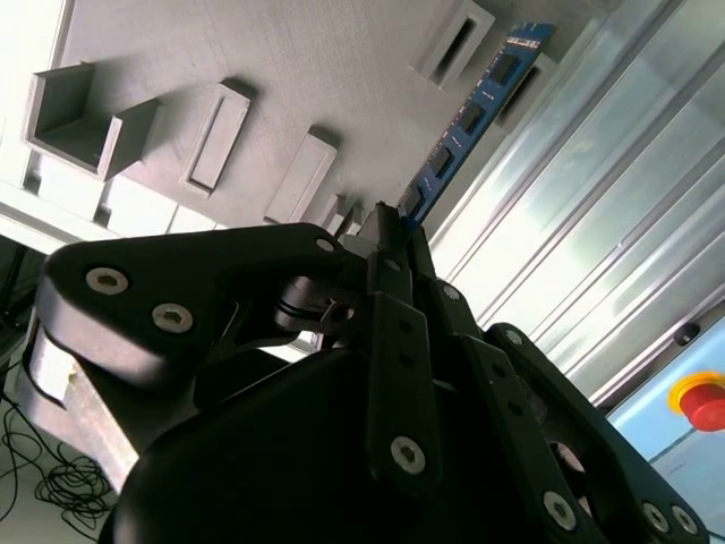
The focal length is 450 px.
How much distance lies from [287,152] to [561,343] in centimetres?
22.0

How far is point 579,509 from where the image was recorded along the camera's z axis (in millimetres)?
71

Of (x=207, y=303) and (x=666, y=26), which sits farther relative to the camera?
(x=666, y=26)

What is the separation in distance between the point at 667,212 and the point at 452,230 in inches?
4.91

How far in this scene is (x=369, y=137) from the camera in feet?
0.754

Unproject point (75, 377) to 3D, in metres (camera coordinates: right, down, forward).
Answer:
(-0.046, 0.018, 0.072)

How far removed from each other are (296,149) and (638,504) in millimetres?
202

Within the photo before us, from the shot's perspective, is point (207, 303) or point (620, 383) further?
point (620, 383)

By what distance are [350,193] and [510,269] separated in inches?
4.35

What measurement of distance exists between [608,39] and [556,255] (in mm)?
118

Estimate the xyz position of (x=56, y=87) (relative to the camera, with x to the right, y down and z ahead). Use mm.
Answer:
(-133, -79, 193)

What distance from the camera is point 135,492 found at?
2.09 inches

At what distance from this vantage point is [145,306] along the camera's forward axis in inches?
2.89

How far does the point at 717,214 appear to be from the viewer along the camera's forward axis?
0.845 ft

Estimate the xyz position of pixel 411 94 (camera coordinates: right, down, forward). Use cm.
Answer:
(2.5, -8.5, 22.0)

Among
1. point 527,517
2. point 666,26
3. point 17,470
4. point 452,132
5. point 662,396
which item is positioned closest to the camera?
point 527,517

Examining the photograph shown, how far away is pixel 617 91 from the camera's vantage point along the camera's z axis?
22.4 centimetres

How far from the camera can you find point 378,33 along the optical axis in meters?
0.207

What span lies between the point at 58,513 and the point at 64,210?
181.5 cm

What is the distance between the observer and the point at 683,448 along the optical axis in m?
0.313

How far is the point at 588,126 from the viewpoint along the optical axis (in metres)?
0.233

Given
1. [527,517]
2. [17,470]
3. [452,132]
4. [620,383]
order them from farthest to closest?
[17,470] > [620,383] > [452,132] > [527,517]
